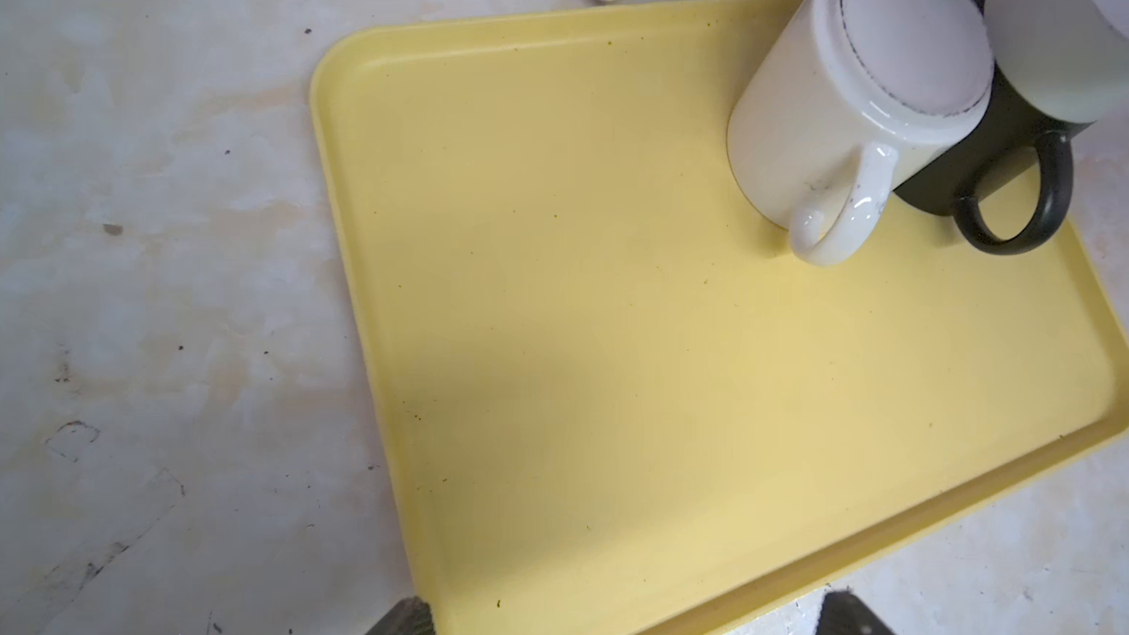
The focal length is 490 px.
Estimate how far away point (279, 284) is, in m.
0.197
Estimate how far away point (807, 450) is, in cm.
23.2
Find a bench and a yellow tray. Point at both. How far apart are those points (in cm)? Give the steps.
Bench: at (102, 274), depth ≈ 18.4 cm
Yellow tray: at (671, 387), depth ≈ 22.3 cm
Difference across the image ≈ 22.2 cm
Depth difference = 22.3 - 18.4 = 3.9 cm
Distance = √(difference across the image² + depth difference²) = √(22.2² + 3.9²) = 22.5 cm
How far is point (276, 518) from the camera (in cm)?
18.1
